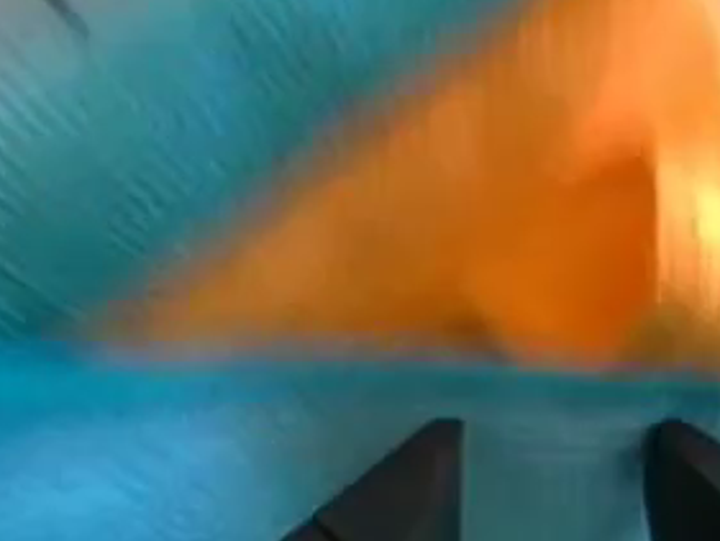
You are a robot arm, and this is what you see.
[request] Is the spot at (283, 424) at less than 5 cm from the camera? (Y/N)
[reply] N
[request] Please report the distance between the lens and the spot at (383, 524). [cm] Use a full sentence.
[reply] The camera is separated from the spot at (383, 524) by 7.3 cm.
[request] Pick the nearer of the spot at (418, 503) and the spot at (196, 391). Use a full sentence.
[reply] For the spot at (418, 503) versus the spot at (196, 391), closer to the camera is the spot at (418, 503).
